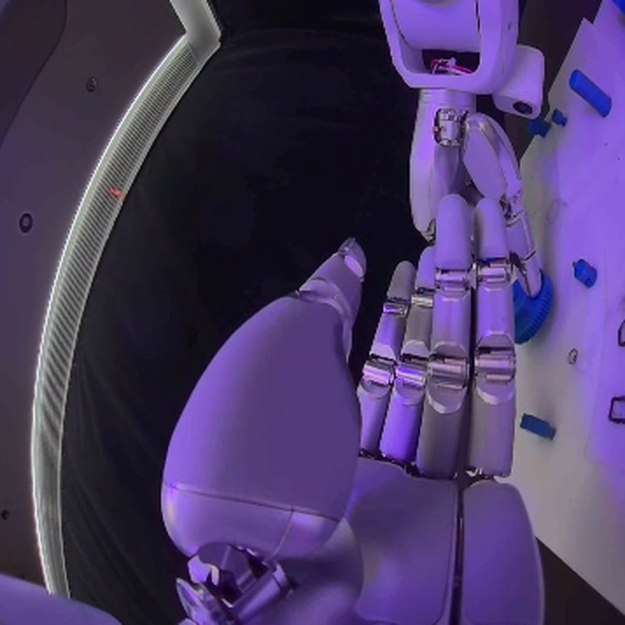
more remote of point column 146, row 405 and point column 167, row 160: Point column 167, row 160.
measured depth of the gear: 16.0 cm.
